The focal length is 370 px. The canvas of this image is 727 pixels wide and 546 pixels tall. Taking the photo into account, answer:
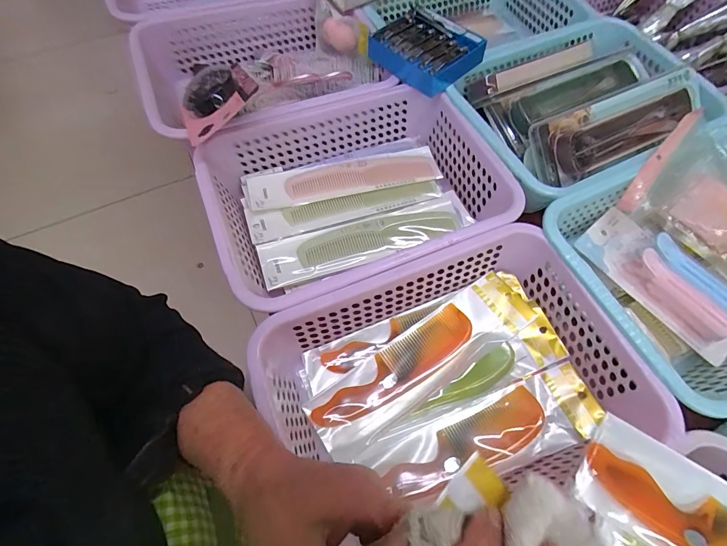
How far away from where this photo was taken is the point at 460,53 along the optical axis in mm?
483

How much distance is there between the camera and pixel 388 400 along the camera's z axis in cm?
38.6

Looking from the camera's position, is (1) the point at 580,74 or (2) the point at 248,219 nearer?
(2) the point at 248,219

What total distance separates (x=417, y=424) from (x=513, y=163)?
0.317 m

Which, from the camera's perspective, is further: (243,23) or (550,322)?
(243,23)

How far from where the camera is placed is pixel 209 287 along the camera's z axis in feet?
4.462

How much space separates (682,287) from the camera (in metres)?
0.396

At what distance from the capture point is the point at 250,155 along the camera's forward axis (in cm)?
48.0

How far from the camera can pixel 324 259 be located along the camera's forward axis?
443 mm

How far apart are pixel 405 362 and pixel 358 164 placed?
10.79 inches

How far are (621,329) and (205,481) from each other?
41.4 centimetres

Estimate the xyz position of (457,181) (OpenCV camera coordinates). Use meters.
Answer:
(0.129, -0.125, 0.509)

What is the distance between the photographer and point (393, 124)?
538 mm

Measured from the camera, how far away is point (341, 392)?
1.272ft

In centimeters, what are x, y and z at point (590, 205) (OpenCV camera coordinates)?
(27.0, -8.0, 43.8)

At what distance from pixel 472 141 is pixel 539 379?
299 millimetres

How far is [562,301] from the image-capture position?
1.312 feet

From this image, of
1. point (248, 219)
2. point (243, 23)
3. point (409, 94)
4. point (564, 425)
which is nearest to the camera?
point (564, 425)

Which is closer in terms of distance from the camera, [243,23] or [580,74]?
[580,74]

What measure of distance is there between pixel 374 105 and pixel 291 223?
201mm

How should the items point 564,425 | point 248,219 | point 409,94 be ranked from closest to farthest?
point 564,425, point 248,219, point 409,94

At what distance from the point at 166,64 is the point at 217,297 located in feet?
2.984

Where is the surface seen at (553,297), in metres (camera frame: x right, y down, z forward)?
(0.210, 0.027, 0.408)
